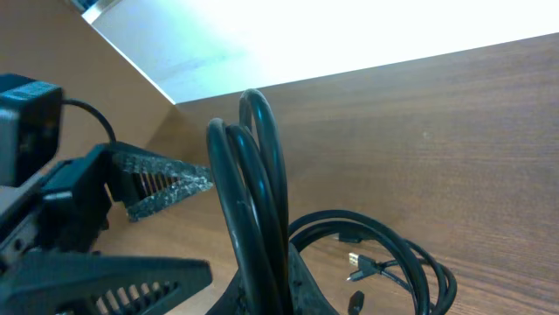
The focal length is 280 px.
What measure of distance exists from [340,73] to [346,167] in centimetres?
27.0

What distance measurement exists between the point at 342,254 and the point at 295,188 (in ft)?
0.518

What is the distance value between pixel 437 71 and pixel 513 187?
0.260 metres

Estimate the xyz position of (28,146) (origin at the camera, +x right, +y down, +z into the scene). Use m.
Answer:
(-0.117, -0.004, 0.132)

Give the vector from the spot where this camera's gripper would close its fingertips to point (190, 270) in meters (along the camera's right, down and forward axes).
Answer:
(-0.041, 0.020, 0.041)

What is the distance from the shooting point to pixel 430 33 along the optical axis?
1.689 feet

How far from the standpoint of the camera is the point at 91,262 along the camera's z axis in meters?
0.120

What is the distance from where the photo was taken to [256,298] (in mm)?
60

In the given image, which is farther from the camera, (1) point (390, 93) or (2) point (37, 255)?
(1) point (390, 93)

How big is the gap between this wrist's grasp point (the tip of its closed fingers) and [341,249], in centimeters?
35.2

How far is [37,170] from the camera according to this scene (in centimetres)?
14.4

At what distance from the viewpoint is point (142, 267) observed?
12.7cm

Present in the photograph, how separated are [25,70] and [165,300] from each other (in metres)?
0.919

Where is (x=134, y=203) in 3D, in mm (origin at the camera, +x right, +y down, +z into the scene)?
(-113, 37, 224)

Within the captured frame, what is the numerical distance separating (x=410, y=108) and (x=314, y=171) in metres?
0.204

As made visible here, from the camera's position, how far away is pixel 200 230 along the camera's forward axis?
0.601m

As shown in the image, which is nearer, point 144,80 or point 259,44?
point 259,44

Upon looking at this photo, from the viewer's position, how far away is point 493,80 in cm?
44.9

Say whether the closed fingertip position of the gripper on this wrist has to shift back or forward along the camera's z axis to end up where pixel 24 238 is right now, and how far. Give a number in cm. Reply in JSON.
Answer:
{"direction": "forward", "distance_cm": 4.6}

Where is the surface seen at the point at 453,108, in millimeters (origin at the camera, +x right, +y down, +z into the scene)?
(286, -76, 456)

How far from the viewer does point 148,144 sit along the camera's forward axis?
1.004 metres

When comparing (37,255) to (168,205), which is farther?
(168,205)

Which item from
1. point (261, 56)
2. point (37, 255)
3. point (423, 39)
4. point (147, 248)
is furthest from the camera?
point (261, 56)

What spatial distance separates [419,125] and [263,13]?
399mm

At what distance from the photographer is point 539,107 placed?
1.277 ft

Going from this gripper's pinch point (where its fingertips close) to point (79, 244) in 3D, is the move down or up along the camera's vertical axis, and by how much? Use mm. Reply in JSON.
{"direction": "down", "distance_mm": 20}

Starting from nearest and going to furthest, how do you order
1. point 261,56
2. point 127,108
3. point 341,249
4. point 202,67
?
point 341,249 < point 261,56 < point 202,67 < point 127,108
